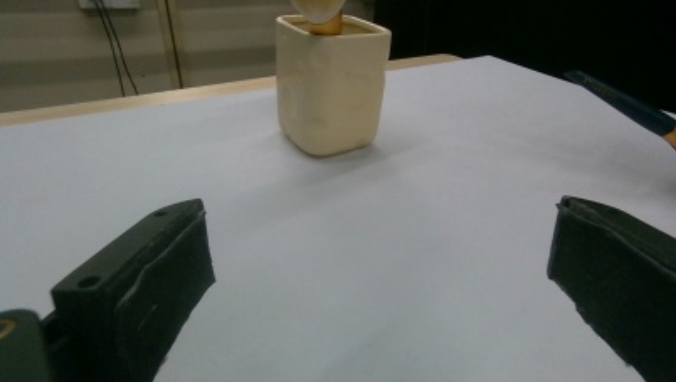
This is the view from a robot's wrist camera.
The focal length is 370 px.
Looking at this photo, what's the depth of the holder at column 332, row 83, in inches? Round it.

12 in

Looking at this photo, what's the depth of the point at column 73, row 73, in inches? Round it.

47 in

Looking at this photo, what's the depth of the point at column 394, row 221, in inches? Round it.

11 in

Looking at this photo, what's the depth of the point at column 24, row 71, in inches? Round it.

44 in

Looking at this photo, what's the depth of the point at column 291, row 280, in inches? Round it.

9 in

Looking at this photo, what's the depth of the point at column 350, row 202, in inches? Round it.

11 in

